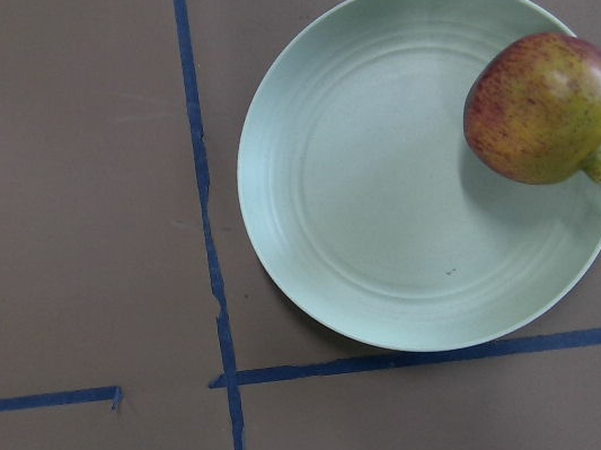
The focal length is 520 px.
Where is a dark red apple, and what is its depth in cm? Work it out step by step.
Position in the image: (546, 107)
Opposite edges: (537, 184), (557, 34)
Size in the image = √((557 - 537)² + (184 - 34)²) = 151 px
Physical size ≈ 7.7 cm
Depth = focal length × physical size / size in the image = 520 × 7.7 / 151 = 26.5 cm
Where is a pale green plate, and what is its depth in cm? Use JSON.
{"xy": [394, 215], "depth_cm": 34.6}
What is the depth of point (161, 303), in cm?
39.3
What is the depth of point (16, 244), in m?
0.425
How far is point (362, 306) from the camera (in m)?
0.342
